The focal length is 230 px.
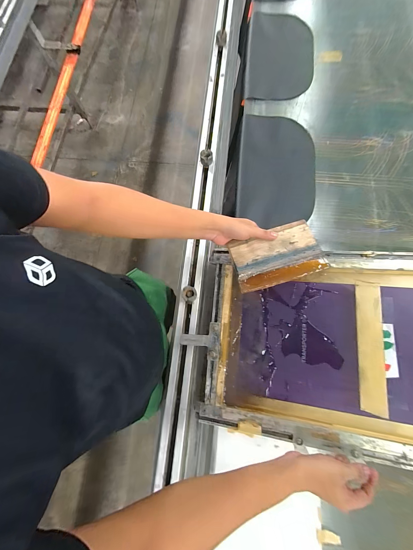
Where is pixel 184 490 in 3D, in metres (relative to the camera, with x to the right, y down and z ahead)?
(-0.032, 0.309, 0.332)

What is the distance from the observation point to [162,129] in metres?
1.673

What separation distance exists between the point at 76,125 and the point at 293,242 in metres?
1.916

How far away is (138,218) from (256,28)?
37.63 inches

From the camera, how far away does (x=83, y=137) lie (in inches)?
68.40

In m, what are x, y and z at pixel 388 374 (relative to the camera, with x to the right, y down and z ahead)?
(0.357, 0.196, 0.454)

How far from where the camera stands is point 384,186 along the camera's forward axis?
2.176 feet

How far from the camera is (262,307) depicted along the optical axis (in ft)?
1.783

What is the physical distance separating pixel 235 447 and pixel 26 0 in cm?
184.4

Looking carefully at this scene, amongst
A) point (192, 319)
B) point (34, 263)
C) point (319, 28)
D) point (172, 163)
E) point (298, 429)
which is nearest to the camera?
point (34, 263)

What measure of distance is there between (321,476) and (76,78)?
102.20 inches

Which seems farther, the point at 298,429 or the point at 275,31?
the point at 275,31

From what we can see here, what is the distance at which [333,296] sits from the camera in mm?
515

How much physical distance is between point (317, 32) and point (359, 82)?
1.654ft

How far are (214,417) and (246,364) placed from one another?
5.10 inches

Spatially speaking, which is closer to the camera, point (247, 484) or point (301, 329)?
point (247, 484)

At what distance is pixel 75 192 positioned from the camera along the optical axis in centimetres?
35.2

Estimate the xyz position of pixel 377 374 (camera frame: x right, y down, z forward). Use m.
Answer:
(0.337, 0.196, 0.455)

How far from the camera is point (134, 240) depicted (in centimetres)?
145.9

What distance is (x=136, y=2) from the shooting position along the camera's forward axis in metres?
1.876

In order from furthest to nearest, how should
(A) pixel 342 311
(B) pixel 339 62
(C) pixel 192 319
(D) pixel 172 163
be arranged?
1. (D) pixel 172 163
2. (B) pixel 339 62
3. (C) pixel 192 319
4. (A) pixel 342 311

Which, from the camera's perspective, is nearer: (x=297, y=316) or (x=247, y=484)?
(x=247, y=484)

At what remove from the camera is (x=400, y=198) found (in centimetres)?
65.5
